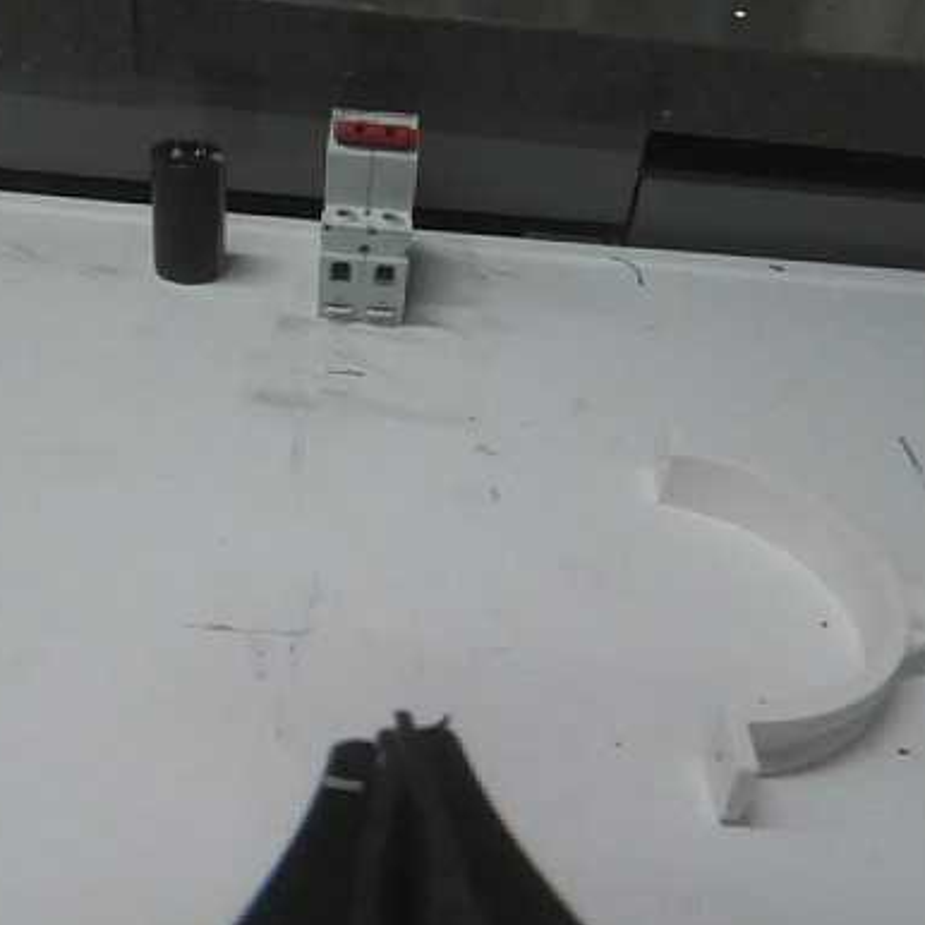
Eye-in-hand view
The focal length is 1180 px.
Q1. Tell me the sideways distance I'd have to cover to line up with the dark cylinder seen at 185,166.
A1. 8.2 cm left

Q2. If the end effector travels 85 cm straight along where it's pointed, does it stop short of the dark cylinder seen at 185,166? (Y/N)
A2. N

